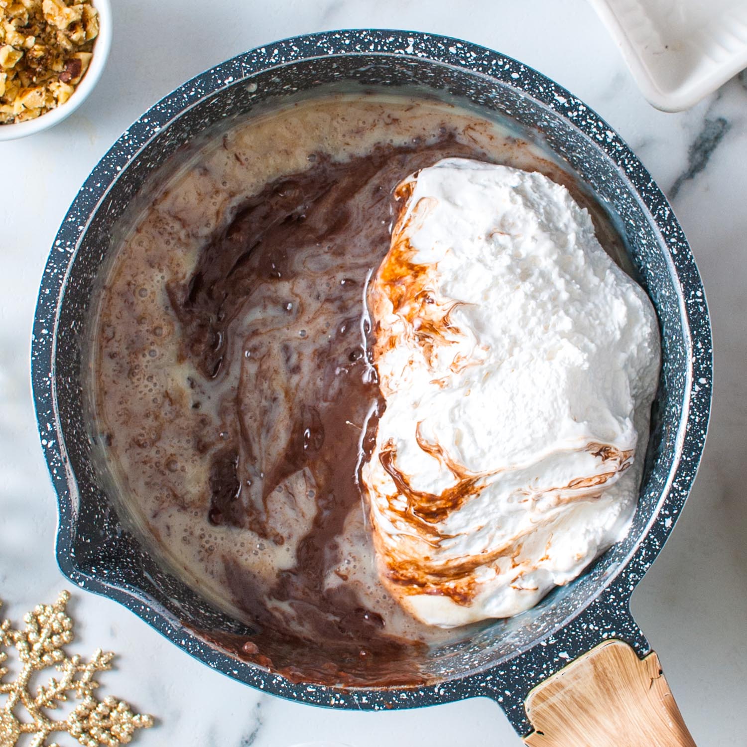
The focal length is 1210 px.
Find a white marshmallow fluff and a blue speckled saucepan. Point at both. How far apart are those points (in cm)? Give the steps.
White marshmallow fluff: pixel (503, 394), depth ≈ 32.0 cm
Blue speckled saucepan: pixel (503, 98), depth ≈ 33.2 cm
Offset across the image ≈ 8.1 cm
Depth offset = 33.2 - 32.0 = 1.2 cm
Total distance = √(offset across the image² + depth offset²) = √(8.1² + 1.2²) = 8.2 cm
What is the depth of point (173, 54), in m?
0.350
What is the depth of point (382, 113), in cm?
35.2
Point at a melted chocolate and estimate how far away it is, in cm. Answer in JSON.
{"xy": [273, 377], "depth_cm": 35.9}
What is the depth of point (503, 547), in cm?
33.0
